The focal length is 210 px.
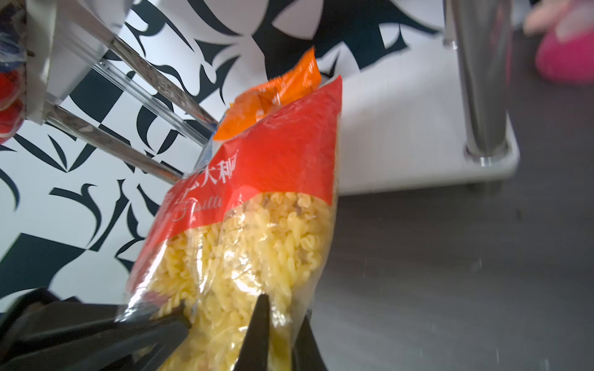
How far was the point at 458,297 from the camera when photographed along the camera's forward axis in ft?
0.654

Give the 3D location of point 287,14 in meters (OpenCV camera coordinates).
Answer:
(0.006, -0.309, 0.395)

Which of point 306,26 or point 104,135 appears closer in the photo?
point 104,135

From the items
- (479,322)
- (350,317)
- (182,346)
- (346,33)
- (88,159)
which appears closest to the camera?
(182,346)

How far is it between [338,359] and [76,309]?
247mm

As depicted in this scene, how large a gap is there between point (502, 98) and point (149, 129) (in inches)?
34.29

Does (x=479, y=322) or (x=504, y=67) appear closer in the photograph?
(x=504, y=67)

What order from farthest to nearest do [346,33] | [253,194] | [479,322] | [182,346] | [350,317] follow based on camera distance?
[346,33] > [350,317] > [479,322] > [182,346] > [253,194]

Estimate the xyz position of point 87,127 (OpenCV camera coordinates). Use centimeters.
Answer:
(-29.8, -8.6, 31.6)

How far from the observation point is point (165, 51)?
21.53 inches

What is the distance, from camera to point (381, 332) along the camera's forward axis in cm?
22.4

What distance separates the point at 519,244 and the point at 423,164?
104 millimetres

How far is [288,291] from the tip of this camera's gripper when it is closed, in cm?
1.6

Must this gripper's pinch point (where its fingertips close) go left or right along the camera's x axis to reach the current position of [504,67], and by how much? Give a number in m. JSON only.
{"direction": "right", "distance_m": 0.134}

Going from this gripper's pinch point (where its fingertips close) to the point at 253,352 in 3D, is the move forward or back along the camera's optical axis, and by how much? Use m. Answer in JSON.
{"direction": "back", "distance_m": 0.033}

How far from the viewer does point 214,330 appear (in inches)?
4.52

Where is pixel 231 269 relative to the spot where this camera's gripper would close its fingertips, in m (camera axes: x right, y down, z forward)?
(-0.026, -0.012, 0.012)

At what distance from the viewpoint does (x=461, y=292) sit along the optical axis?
20.0 centimetres

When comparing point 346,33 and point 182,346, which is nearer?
point 182,346

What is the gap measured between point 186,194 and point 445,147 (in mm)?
239

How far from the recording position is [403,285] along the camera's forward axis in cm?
23.1

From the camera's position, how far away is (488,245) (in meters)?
0.204

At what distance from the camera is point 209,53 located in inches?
20.34

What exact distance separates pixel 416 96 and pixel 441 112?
0.040m

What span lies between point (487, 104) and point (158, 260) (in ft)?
0.776

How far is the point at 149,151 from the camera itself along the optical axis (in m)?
0.732

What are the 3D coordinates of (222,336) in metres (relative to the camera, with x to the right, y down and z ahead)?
(-0.033, 0.075, 0.111)
